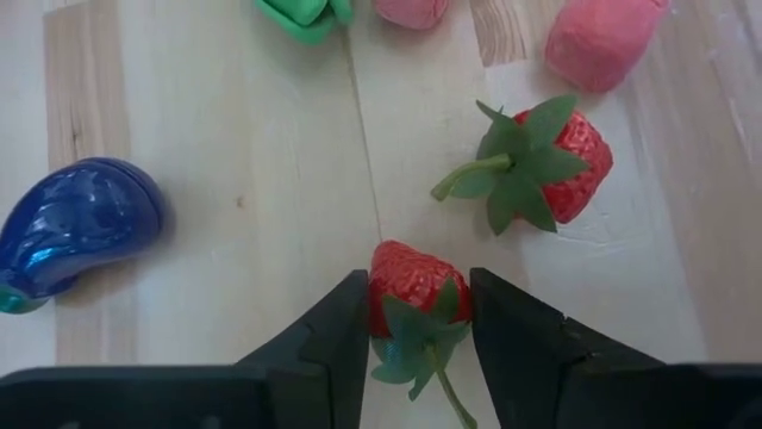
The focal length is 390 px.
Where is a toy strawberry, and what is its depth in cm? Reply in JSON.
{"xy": [541, 167], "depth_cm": 9.6}
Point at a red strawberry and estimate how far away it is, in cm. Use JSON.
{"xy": [411, 274], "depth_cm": 10.0}
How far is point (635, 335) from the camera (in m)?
0.113
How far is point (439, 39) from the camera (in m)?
0.134
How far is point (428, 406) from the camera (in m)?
0.121
